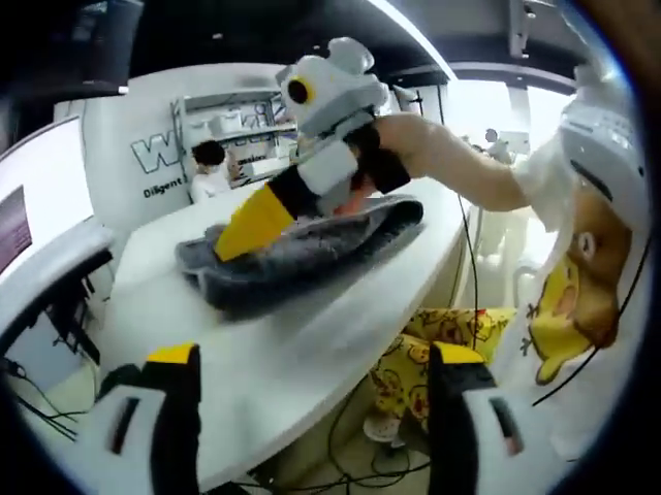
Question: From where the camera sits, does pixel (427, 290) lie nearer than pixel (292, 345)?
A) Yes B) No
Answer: B

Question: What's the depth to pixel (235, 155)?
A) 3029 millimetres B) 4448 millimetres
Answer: A

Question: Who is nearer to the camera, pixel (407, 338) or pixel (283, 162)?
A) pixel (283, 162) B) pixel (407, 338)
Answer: B

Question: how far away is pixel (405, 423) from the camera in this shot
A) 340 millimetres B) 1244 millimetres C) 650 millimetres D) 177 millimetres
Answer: A

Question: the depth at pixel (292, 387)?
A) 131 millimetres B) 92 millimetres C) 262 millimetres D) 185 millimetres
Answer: A

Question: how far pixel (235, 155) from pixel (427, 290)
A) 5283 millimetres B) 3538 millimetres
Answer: B

